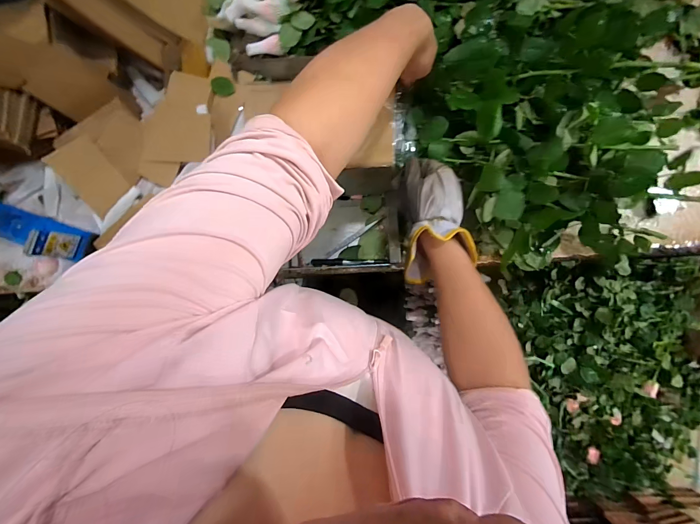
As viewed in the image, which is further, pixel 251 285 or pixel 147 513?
pixel 251 285

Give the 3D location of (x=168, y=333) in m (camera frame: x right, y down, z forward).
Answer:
(-0.084, 0.033, 0.148)

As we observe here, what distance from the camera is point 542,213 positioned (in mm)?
512

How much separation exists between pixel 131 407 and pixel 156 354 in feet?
0.07

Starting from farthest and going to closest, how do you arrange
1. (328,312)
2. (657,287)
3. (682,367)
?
(682,367)
(657,287)
(328,312)

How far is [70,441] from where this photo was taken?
0.383ft

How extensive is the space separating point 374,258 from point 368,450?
15.23 inches

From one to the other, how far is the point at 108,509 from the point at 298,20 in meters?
0.66

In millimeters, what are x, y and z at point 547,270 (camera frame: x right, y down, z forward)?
(623, 29, 1007)

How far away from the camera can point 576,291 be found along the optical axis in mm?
1004

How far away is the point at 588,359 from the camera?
1.00 meters

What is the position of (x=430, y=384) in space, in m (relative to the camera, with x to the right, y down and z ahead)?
(0.072, 0.109, 0.285)

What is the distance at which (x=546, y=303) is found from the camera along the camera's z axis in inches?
39.61

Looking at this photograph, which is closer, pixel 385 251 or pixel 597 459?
pixel 385 251

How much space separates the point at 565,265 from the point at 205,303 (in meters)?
1.16

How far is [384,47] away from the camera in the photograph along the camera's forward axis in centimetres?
29.1

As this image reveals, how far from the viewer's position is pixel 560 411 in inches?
52.00

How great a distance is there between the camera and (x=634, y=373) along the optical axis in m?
0.99

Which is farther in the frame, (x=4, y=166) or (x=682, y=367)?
(x=682, y=367)

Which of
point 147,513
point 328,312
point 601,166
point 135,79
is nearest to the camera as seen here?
point 147,513

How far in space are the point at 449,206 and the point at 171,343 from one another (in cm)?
34.9

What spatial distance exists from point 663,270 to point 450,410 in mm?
1161

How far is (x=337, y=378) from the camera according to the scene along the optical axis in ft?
0.79
